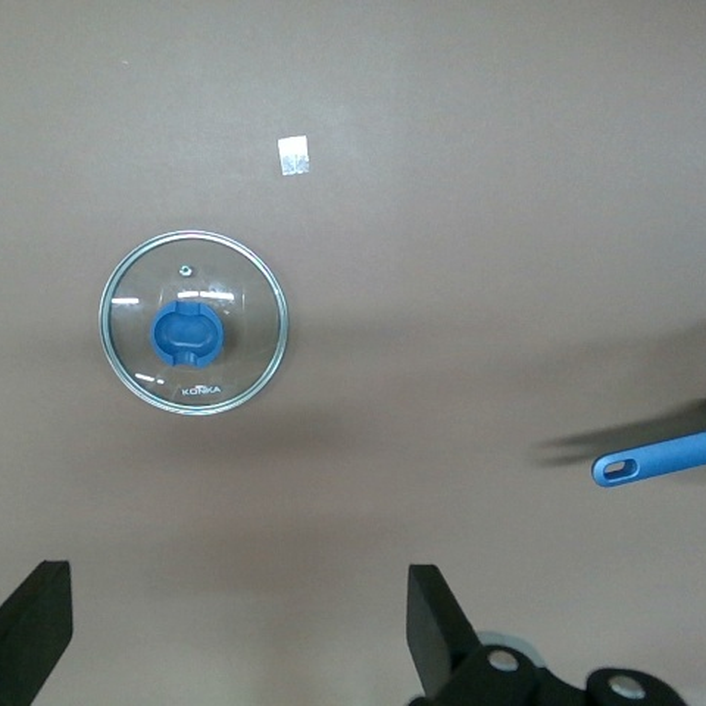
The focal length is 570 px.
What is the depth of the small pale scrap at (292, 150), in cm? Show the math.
Real size: about 3.2 cm
Edges: (291, 136), (296, 174)
Size in the image = sqrt((296 - 291)^2 + (174 - 136)^2) = 38 px
Distance = focal length * real size / size in the image = 570 * 3.2 / 38 = 48.0 cm
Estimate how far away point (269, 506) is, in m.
0.575
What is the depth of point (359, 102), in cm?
48.9
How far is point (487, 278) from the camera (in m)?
0.528
